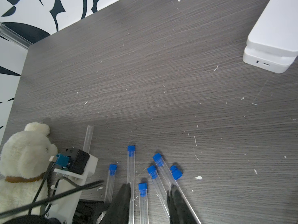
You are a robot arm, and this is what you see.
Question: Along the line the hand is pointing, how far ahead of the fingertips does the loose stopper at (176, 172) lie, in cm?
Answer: 10.7cm.

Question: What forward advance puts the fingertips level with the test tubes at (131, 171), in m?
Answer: 0.140m.

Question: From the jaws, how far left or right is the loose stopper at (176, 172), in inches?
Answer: Right: 1.5in.

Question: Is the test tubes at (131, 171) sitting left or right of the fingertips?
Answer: Left.

